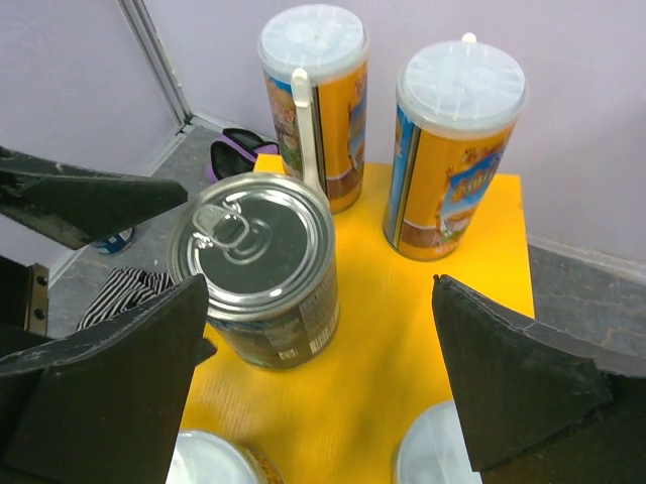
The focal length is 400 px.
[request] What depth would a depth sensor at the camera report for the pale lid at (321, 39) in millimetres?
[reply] 225
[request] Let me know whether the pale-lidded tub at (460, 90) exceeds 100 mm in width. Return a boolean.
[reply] false
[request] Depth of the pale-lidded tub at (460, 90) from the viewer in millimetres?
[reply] 196
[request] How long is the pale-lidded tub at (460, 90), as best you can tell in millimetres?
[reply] 150
